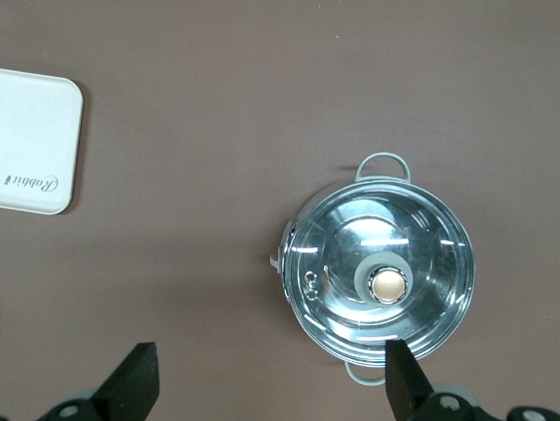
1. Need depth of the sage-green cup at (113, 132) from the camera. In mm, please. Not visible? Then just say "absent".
absent
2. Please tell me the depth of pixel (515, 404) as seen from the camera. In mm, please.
616 mm
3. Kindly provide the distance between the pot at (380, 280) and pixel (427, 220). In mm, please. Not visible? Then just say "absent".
134 mm
